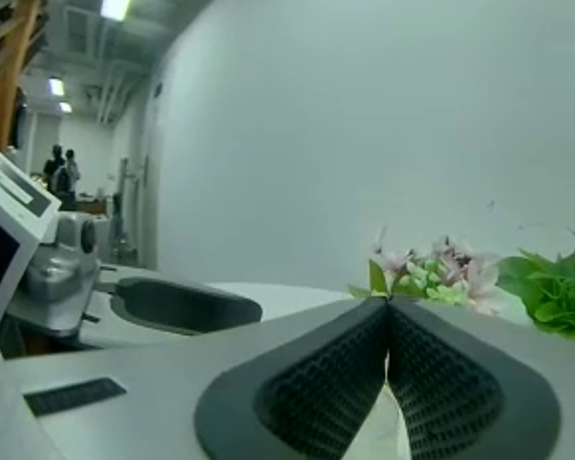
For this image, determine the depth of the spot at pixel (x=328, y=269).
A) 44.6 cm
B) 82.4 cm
B
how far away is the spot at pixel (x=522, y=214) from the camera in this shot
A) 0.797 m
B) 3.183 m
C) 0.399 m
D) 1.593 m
C
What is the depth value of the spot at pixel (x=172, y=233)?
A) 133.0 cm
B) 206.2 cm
B
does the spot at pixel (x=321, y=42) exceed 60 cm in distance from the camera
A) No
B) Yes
B
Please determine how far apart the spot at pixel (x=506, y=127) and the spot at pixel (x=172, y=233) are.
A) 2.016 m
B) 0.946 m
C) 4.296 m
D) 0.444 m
A
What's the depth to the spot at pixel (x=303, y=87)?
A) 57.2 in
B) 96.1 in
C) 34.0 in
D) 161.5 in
C
